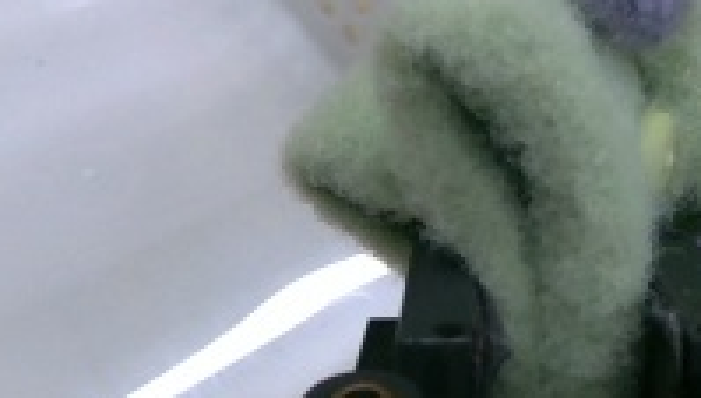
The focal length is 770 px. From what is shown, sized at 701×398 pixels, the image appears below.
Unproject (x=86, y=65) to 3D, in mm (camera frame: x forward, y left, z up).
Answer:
(283, 88, 46)

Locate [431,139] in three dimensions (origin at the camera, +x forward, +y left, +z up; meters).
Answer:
(0.085, -0.009, 0.007)

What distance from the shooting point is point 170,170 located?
0.267 meters

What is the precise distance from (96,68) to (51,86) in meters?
0.016

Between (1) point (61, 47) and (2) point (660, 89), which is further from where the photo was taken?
(1) point (61, 47)

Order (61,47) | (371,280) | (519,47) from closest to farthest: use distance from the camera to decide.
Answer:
(519,47) → (371,280) → (61,47)

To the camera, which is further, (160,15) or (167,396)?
(160,15)

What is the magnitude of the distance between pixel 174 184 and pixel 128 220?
1.9cm

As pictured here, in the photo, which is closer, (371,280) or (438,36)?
(438,36)

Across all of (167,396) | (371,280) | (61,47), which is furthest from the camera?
(61,47)

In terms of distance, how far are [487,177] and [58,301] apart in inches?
7.25

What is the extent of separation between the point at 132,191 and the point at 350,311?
80 millimetres

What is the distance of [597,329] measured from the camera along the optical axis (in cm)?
8.3

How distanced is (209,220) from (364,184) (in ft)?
0.565

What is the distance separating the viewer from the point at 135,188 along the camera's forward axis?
261mm

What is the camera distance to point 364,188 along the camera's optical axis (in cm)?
9.4

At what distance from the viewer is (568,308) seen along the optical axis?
84 mm

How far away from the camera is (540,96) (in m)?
0.080

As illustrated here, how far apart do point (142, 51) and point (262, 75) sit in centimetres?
4.2

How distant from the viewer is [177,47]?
0.294 meters

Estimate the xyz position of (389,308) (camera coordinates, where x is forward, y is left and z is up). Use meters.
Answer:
(0.253, -0.014, -0.036)

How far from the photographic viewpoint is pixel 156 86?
0.932ft

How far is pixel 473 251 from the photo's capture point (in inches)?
3.38
